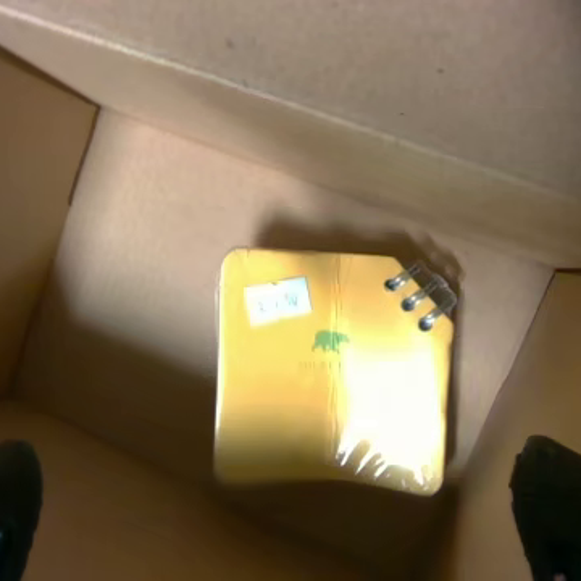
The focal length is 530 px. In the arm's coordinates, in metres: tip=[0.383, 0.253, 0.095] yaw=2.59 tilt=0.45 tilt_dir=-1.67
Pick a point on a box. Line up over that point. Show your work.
Box: pixel (44, 171)
Spot straight below the gripper: (323, 387)
Error right in the picture ≈ -0.104 m
Error up in the picture ≈ 0.075 m
Picture right, in the arm's axes = (cos(yaw), sin(yaw)) = (cos(2.59), sin(2.59)) = (-0.852, 0.524)
Picture up, in the arm's axes = (-sin(yaw), cos(yaw)) = (-0.524, -0.852)
Move = error right × picture right + error up × picture up = -0.104 × (-0.852, 0.524) + 0.075 × (-0.524, -0.852) = (0.049, -0.118) m
Goal = tip + move = (0.383, 0.253) + (0.049, -0.118) = (0.432, 0.135) m
Distance to move = √(0.049² + (-0.118)²) = 0.128 m
Lined up before the move (within 0.02 m)? 0.128 ≥ 0.02, so no
